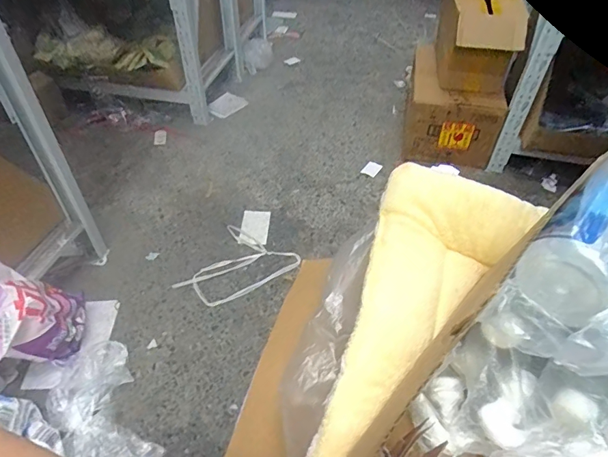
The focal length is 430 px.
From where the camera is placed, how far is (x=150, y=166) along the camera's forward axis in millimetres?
1412

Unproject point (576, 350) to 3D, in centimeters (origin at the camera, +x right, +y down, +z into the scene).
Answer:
(18.3, 8.2, 28.9)

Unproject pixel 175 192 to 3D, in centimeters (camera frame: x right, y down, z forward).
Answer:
(-39.0, -10.9, 130.2)

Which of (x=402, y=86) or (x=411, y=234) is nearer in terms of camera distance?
(x=411, y=234)

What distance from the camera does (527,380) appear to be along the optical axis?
36.8 centimetres

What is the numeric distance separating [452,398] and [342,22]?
7.900 feet

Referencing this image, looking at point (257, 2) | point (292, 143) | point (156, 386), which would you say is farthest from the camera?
point (257, 2)

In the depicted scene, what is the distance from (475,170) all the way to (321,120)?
58.8 cm

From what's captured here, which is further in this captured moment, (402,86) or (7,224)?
(402,86)

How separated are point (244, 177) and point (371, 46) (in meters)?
1.18

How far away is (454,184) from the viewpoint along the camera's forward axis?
1.824ft

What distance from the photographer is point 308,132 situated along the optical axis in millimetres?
1568

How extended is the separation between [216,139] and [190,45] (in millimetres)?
307

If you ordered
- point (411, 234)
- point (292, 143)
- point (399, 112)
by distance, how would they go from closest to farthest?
1. point (411, 234)
2. point (292, 143)
3. point (399, 112)

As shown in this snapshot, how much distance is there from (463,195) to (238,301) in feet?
2.09

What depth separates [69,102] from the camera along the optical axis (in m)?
1.54

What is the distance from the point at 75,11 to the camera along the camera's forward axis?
57.38 inches

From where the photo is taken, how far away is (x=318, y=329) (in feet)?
1.81

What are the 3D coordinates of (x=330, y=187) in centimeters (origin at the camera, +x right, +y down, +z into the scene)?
(8.1, -12.5, 132.3)

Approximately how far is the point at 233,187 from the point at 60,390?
70.4 centimetres

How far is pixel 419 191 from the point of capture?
21.97 inches

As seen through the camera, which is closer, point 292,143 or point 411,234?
point 411,234

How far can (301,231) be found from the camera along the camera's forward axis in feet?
3.91
